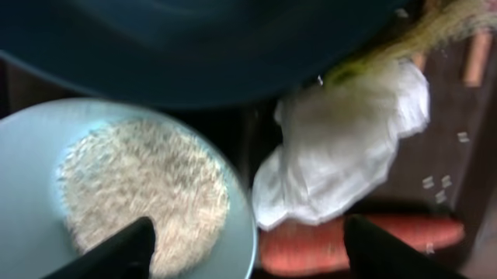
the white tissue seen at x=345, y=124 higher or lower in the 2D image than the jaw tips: higher
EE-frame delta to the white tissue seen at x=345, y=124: right by 4.8cm / up by 2.5cm / forward by 4.4cm
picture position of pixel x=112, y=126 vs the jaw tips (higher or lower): higher
